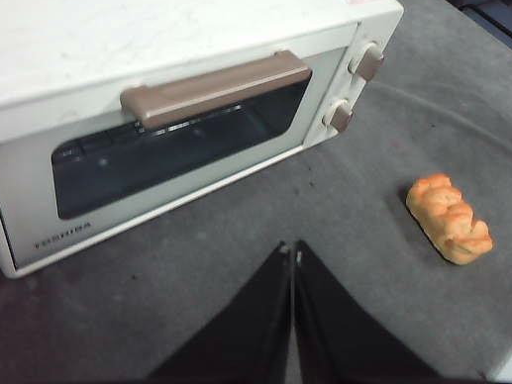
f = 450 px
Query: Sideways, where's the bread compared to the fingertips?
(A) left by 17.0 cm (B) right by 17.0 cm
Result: B
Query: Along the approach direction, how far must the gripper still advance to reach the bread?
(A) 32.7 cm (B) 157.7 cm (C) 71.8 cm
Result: A
